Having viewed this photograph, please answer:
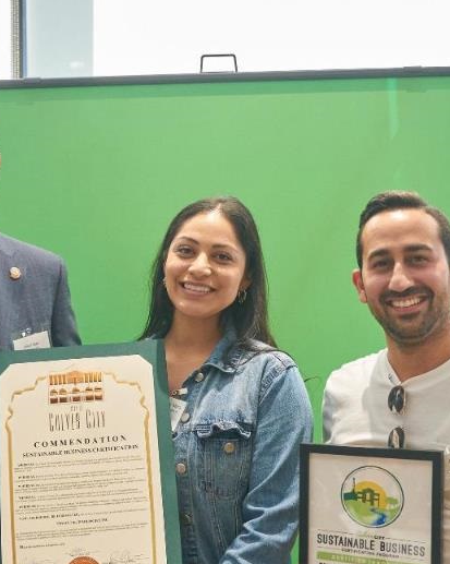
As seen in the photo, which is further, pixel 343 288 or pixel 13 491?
pixel 343 288

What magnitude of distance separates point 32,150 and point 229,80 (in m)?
0.59

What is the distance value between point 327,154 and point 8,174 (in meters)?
0.90

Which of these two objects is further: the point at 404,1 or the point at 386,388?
the point at 404,1

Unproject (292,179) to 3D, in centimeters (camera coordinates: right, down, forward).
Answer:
(18, -28, 258)

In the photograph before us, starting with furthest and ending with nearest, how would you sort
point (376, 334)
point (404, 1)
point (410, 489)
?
point (404, 1) → point (376, 334) → point (410, 489)

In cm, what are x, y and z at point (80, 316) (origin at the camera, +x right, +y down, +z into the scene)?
(-41, 10, 263)

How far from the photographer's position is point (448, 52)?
333cm

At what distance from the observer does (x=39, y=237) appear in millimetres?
2635

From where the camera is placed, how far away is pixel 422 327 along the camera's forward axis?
5.84 feet

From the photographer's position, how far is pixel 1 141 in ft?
8.70

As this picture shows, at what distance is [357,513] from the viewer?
1.70 metres

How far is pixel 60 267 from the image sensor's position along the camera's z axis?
88.9 inches

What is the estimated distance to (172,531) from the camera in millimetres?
1759

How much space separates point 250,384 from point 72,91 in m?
1.16

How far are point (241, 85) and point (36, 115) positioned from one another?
1.91 ft

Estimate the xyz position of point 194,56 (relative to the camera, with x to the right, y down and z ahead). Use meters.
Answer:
(-0.11, -0.81, 3.43)

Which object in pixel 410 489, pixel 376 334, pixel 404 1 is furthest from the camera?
pixel 404 1

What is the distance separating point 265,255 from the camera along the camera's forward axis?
2592 mm

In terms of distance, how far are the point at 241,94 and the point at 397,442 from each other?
1214mm

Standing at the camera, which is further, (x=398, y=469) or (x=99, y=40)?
(x=99, y=40)

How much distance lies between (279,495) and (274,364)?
0.27m

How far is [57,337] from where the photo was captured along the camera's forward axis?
7.23 ft
